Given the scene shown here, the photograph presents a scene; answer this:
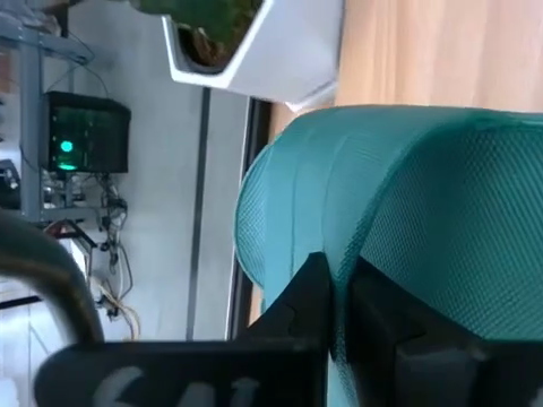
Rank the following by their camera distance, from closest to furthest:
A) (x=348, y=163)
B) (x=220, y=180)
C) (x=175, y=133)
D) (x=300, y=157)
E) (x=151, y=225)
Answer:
(x=348, y=163) → (x=300, y=157) → (x=220, y=180) → (x=175, y=133) → (x=151, y=225)

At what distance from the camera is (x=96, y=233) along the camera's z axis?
2848mm

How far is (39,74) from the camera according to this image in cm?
230.2

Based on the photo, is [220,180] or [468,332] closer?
[468,332]

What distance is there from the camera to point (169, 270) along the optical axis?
2.221 meters

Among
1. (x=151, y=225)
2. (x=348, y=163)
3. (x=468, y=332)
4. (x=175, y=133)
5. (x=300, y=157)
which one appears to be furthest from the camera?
(x=151, y=225)

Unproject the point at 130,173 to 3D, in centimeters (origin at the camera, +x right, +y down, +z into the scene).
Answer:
(-92.6, -19.9, 251.9)

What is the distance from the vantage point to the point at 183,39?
1.050 ft

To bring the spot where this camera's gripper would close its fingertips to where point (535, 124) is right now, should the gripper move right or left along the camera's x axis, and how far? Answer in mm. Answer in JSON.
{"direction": "right", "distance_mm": 58}

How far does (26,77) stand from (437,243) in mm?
2706

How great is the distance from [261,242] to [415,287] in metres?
0.070

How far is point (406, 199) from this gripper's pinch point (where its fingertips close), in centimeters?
4.3

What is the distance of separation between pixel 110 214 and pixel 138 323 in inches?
31.05

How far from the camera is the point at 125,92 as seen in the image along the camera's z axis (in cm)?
253.9

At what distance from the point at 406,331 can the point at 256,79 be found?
0.855 feet

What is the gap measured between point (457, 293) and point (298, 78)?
0.243 meters

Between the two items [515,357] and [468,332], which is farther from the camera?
[468,332]

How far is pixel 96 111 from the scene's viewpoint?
2.359 meters

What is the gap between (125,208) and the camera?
259.0cm

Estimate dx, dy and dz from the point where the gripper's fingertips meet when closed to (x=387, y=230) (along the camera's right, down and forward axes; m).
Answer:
(0.024, -0.010, 0.028)

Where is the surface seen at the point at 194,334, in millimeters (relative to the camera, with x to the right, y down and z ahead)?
(-423, 723, 2061)

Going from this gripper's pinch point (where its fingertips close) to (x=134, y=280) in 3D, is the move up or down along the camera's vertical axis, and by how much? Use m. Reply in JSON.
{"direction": "down", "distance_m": 0.502}

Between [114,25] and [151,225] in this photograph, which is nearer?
[151,225]

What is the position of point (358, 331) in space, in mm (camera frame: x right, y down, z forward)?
(20, 29, 81)

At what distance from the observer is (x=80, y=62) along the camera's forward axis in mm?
2703

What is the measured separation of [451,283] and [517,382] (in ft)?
0.334

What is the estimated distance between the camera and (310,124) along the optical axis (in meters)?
0.143
